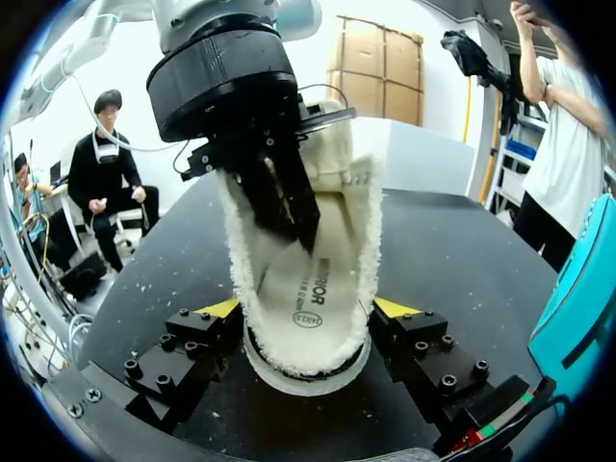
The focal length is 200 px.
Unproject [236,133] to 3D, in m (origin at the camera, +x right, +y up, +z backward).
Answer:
(-0.045, 0.060, -0.114)

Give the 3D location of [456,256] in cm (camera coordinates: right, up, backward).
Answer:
(18.6, -3.6, -20.1)

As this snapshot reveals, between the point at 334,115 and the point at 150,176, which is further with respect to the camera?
the point at 150,176

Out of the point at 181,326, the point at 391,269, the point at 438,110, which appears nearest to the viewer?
the point at 181,326

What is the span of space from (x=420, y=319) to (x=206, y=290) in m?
0.151

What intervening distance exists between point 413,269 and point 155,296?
24.1 centimetres

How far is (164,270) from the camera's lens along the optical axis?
15.6 cm

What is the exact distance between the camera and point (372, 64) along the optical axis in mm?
1080

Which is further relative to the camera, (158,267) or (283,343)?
(158,267)

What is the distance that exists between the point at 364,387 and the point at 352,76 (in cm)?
158.6

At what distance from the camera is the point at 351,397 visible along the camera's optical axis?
8.2cm

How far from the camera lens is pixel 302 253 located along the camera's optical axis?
15.4cm

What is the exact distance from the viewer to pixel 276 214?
0.501 feet

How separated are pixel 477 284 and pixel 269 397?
0.222 meters

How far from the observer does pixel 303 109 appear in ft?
0.396

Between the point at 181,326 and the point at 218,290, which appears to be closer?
the point at 181,326

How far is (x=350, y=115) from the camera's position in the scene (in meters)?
0.123

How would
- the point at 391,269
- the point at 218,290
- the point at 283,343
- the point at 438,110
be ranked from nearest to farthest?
the point at 283,343 < the point at 218,290 < the point at 391,269 < the point at 438,110

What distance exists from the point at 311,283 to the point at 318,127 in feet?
0.344

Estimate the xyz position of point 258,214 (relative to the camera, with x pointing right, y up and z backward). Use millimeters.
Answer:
(-37, 10, -152)

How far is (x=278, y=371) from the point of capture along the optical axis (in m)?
0.077

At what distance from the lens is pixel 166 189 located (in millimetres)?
1502
